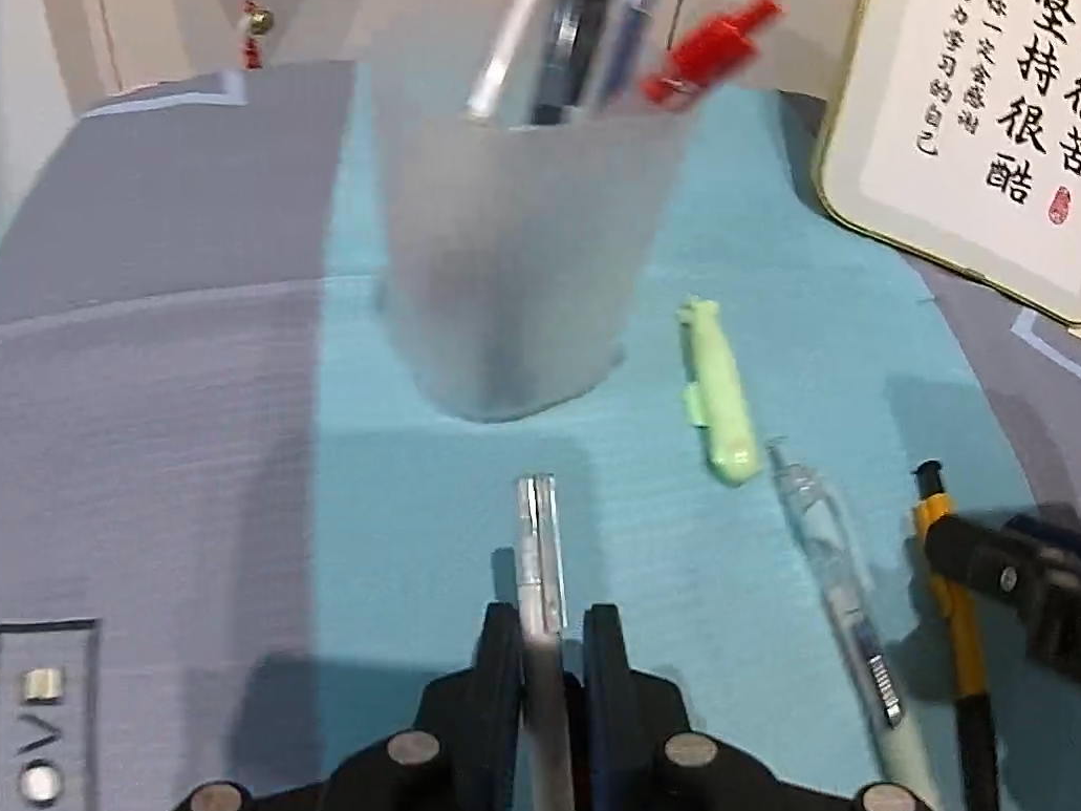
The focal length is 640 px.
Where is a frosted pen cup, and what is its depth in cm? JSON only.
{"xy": [517, 234], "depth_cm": 12.7}
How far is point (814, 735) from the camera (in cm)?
14.6
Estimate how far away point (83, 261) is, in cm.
19.3
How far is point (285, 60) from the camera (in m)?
0.45
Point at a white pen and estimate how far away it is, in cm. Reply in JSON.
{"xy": [535, 490], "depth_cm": 14.2}
